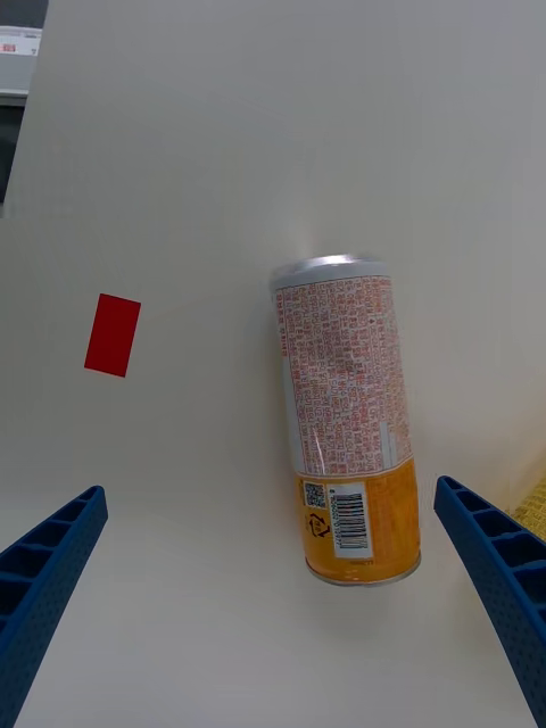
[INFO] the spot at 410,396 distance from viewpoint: 23 cm
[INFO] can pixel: 341,428
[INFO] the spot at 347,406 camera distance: 17 cm
